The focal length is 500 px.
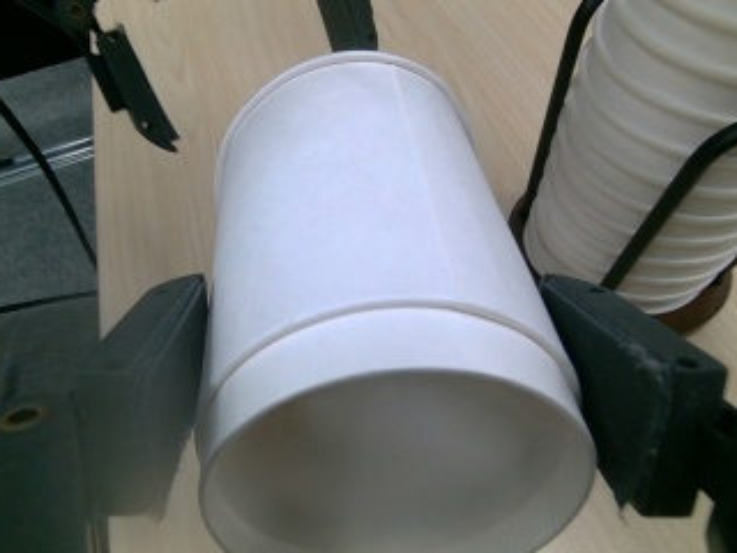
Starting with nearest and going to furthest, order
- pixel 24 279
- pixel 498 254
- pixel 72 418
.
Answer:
pixel 72 418, pixel 498 254, pixel 24 279

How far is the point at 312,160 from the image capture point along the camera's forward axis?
3.52 inches

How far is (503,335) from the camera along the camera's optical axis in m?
0.07

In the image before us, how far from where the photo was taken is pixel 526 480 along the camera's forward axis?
84 millimetres

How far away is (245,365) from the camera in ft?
0.22

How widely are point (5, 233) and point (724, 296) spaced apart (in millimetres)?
1360

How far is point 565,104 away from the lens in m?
0.22

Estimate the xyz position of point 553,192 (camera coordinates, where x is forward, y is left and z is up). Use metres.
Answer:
(0.232, -0.083, 0.038)

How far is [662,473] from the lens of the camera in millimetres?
71

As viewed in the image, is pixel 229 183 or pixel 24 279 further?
pixel 24 279

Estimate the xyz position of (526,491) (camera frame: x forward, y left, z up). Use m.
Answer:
(0.085, -0.026, -0.036)

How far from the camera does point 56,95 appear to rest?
4.581 feet

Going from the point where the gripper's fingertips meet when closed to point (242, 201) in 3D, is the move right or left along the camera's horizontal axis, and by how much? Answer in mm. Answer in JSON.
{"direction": "left", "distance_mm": 23}

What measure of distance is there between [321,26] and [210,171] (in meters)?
0.18

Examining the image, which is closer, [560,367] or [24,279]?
[560,367]

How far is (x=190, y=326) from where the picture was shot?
8.1cm

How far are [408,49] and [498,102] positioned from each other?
90 millimetres

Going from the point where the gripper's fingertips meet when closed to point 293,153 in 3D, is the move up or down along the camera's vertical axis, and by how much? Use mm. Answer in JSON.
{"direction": "up", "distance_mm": 29}

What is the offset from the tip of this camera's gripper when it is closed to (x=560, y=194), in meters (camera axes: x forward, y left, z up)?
(0.113, -0.084, 0.042)

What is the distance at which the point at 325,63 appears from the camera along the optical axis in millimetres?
115

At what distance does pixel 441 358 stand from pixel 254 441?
0.04m

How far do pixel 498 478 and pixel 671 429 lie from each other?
1.12 inches

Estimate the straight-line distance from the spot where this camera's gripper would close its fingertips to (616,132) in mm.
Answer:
126

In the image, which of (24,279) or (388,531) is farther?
(24,279)

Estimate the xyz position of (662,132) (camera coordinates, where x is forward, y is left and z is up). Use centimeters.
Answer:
(17.0, -9.5, 4.7)

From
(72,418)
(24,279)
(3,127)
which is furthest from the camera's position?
(3,127)
